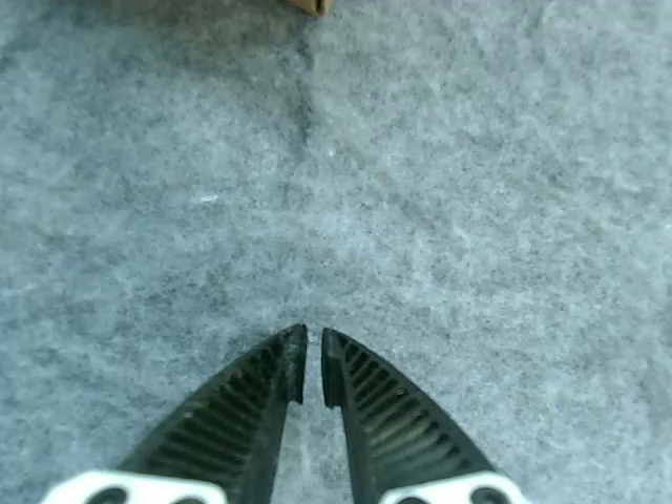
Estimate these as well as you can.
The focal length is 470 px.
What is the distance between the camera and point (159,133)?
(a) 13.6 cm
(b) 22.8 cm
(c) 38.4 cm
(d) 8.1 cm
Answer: a
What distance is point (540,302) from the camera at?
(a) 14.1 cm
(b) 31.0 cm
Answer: a
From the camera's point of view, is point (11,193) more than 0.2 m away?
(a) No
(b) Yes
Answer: a
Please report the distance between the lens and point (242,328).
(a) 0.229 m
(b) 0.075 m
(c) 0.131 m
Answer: c
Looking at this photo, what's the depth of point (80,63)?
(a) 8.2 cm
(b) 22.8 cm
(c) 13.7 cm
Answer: c
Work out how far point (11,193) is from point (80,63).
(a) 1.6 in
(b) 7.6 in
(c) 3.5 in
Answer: a
